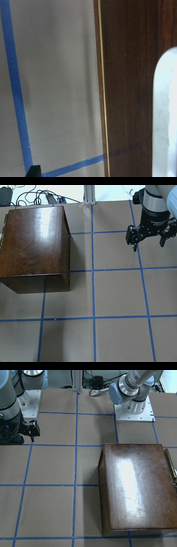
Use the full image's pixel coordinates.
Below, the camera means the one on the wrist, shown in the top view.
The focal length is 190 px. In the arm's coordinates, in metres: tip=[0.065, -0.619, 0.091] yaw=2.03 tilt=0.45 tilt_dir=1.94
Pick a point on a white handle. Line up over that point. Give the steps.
White handle: at (165, 124)
Going straight down, the gripper lands at: (61, 135)
Offset right in the picture ~ 0.023 m
Offset up in the picture ~ 0.047 m
Picture right, in the arm's axes = (cos(yaw), sin(yaw)) = (cos(2.03), sin(2.03)) = (-0.443, 0.896)
Picture up, in the arm's axes = (-sin(yaw), cos(yaw)) = (-0.896, -0.443)
Move = offset right * picture right + offset up * picture up = 0.023 * (-0.443, 0.896) + 0.047 * (-0.896, -0.443) = (-0.052, 0.000) m
Target = tip + move = (0.065, -0.619) + (-0.052, 0.000) = (0.013, -0.619) m
Distance to move = sqrt((-0.052)**2 + 0.000**2) = 0.052 m
Lined up before the move (within 0.02 m)? 0.052 >= 0.02, so no
